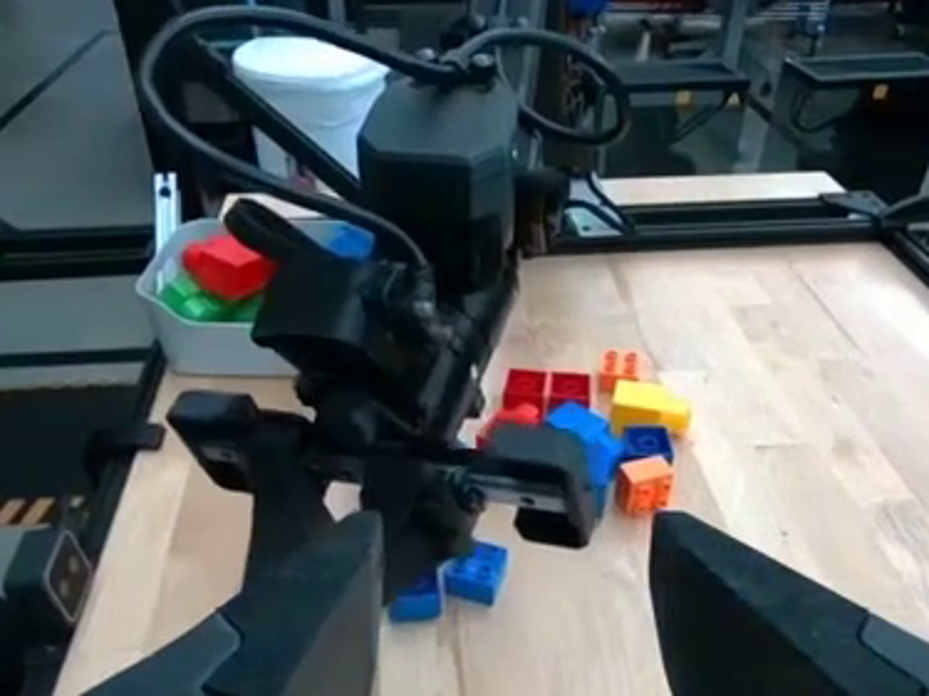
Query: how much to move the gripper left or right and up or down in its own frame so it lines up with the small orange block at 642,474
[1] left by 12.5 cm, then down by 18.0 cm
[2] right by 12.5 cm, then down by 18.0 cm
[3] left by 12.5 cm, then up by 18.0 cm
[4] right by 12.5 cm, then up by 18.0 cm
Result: [2] right by 12.5 cm, then down by 18.0 cm
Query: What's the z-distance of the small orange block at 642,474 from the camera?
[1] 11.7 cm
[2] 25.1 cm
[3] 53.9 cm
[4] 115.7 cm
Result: [3] 53.9 cm
